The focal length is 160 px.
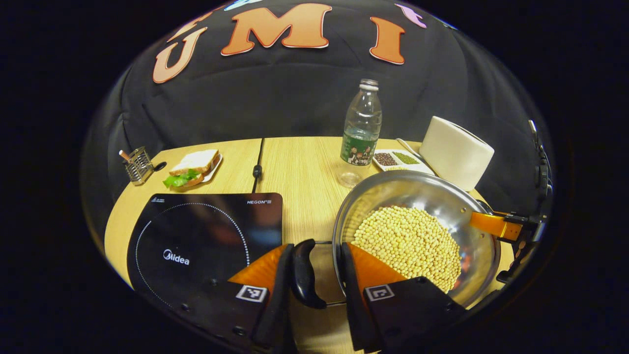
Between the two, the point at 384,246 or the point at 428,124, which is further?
the point at 428,124

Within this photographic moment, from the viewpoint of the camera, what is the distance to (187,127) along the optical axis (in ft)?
1.442

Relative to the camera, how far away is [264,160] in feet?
1.268

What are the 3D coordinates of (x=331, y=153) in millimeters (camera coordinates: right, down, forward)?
(49, -79, 432)

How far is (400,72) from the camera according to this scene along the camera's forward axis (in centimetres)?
38.3

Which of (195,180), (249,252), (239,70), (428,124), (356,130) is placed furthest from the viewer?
(428,124)

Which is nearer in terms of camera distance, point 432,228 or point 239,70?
point 432,228

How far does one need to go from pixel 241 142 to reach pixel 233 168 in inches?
7.51

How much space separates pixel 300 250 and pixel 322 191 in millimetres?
180

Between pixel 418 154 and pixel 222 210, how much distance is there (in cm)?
57.4

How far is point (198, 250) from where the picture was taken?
0.418 ft

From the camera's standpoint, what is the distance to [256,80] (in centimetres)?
38.2

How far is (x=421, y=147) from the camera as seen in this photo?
0.426 metres

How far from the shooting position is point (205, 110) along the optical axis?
41.6cm

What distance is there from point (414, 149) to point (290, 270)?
613mm

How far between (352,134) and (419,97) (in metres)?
0.531

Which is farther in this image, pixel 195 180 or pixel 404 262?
pixel 195 180

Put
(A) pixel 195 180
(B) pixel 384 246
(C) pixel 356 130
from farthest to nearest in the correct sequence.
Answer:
(A) pixel 195 180 → (C) pixel 356 130 → (B) pixel 384 246

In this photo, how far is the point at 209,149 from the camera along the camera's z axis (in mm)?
451

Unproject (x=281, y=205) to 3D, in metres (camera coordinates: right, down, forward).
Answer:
(-0.043, 0.041, 0.201)

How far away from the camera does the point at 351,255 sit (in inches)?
4.41

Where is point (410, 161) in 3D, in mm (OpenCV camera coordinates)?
(286, -56, 398)

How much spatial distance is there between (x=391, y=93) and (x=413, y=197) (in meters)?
0.470
